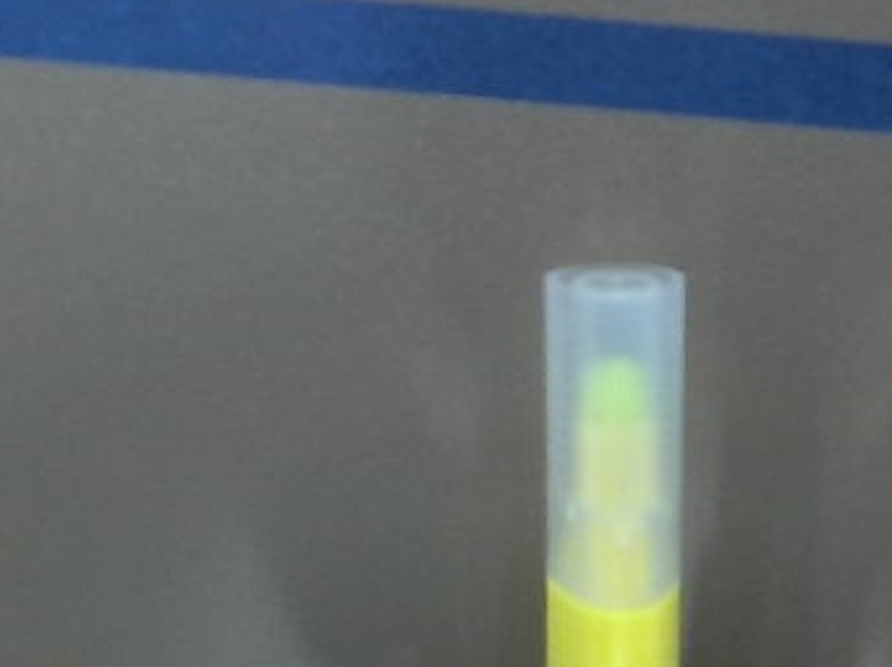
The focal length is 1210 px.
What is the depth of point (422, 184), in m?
0.141
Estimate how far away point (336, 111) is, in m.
0.140
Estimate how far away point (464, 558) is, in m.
0.149
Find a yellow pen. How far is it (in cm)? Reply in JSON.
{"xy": [613, 315], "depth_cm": 13.6}
